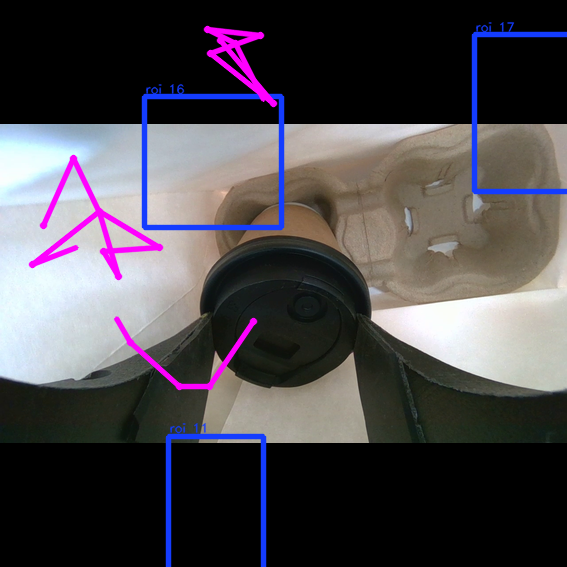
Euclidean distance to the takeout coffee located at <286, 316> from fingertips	1.5 centimetres
